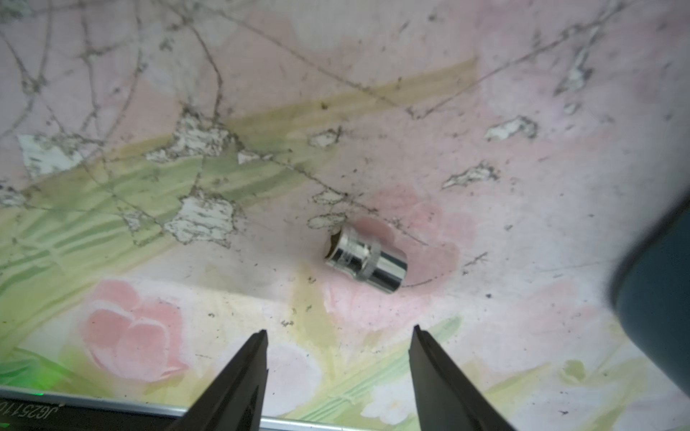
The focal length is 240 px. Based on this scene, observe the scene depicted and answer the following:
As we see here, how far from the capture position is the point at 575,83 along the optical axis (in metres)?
0.080

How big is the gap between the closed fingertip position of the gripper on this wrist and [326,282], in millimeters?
26

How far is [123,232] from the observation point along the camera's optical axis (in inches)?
3.78

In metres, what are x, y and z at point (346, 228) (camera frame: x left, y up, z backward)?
(-0.003, -0.007, -0.097)

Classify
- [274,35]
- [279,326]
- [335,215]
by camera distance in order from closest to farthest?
1. [274,35]
2. [335,215]
3. [279,326]

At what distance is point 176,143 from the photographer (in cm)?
8.3

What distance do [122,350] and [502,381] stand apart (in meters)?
0.216

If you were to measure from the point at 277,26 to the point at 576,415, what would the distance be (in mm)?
277

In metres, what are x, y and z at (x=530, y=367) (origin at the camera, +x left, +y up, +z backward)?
(-0.113, -0.088, -0.144)

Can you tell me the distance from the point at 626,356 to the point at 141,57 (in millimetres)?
269

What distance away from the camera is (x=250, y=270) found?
10.6 cm

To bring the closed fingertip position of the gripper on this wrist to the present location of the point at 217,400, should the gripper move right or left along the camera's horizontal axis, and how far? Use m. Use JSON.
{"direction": "left", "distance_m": 0.032}

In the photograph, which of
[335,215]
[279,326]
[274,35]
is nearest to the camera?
[274,35]

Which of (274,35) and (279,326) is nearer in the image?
(274,35)

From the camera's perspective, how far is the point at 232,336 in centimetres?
12.3

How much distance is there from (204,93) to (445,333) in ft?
0.482

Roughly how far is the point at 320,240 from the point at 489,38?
0.086m

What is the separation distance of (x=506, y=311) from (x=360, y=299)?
7.6 cm

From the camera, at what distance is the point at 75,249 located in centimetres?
9.8

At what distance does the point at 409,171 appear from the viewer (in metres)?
0.090

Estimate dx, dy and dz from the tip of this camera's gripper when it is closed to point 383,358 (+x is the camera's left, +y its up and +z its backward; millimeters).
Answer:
(-24, -28, -40)

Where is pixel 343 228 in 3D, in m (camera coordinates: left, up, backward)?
(-0.001, -0.007, -0.098)

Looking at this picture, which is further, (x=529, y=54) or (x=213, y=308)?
(x=213, y=308)

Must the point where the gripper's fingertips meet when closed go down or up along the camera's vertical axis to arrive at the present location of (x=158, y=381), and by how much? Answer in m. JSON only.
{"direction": "down", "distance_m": 0.040}

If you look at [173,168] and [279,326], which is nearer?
[173,168]

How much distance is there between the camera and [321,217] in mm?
97

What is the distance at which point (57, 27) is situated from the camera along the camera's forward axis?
0.068m
